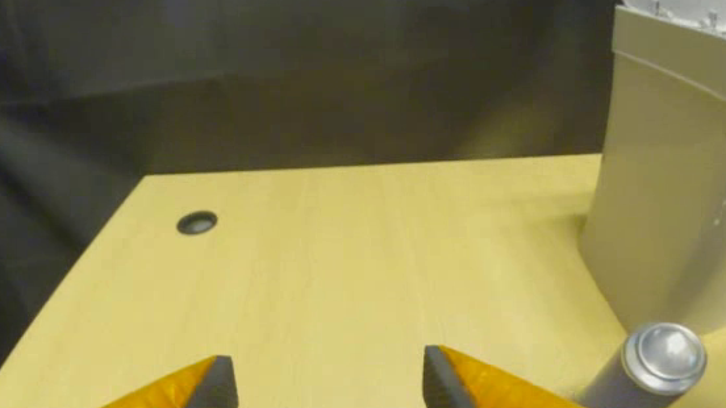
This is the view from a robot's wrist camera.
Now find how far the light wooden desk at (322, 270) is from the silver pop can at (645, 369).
32.8cm.
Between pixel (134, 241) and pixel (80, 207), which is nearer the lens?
Pixel (134, 241).
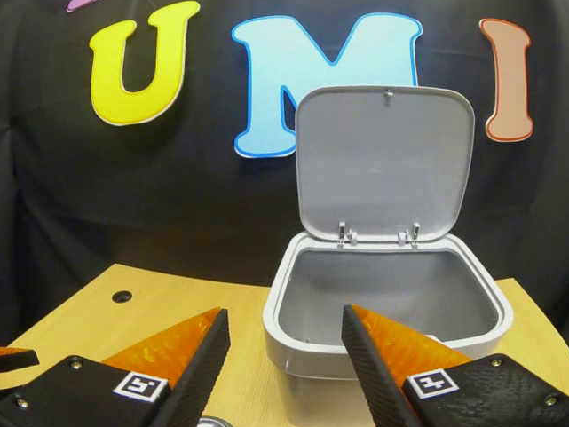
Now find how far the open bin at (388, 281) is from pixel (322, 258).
9.6cm.
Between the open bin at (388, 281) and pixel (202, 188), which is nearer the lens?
The open bin at (388, 281).
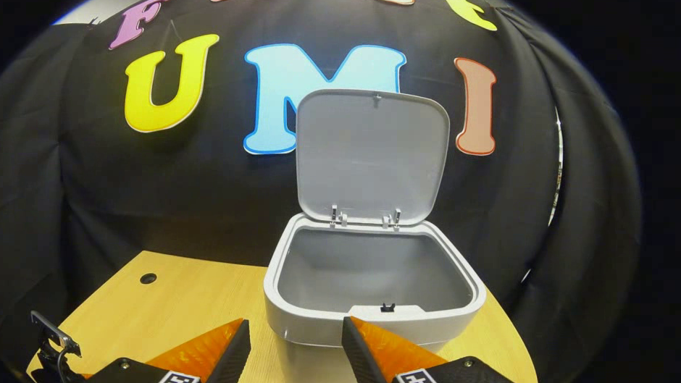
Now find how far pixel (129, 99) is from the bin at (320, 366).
75.0cm.
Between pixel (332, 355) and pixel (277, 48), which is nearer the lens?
Pixel (332, 355).
